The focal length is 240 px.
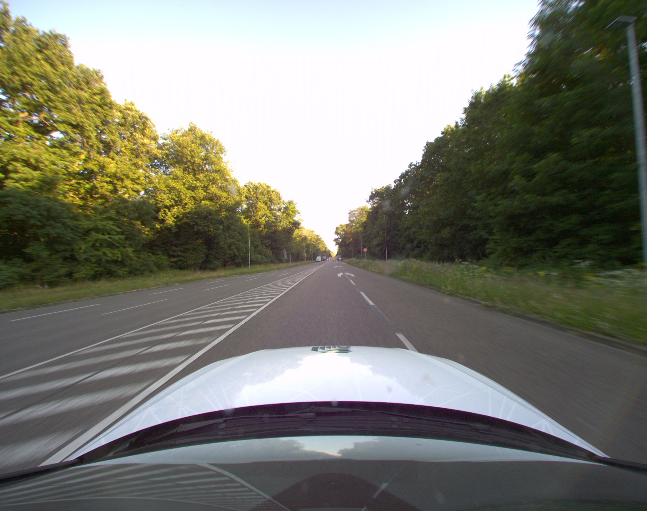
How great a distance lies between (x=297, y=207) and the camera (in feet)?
202

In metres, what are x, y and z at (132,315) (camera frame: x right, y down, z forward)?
(-6.51, 2.02, 8.04)

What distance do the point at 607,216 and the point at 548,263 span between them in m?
3.24

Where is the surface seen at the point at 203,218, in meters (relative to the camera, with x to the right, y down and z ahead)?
(-15.41, -4.30, 29.91)

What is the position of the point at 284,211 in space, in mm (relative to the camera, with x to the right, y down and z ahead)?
(-11527, -11029, 63570)

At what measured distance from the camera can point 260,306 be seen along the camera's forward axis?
8.05 metres

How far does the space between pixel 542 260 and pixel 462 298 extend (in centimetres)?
736

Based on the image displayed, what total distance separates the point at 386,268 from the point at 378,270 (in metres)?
3.35

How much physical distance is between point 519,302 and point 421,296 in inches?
141

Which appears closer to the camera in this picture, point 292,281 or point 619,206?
point 619,206

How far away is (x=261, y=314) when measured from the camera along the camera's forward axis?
6.94 metres

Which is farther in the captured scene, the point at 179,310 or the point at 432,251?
the point at 432,251

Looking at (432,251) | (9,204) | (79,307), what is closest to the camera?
(79,307)

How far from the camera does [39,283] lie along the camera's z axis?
57.0ft

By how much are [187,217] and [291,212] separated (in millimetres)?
31409

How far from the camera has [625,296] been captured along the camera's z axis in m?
4.51

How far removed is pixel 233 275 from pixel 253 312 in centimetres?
2578

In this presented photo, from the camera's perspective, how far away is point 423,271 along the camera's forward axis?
13.0m

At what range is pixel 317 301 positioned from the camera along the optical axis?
8857 millimetres

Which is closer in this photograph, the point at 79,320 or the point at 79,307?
the point at 79,320

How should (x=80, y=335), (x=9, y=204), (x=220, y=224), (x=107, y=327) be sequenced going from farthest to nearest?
(x=220, y=224)
(x=9, y=204)
(x=107, y=327)
(x=80, y=335)

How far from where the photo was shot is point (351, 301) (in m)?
8.72

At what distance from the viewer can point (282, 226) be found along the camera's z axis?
198 feet
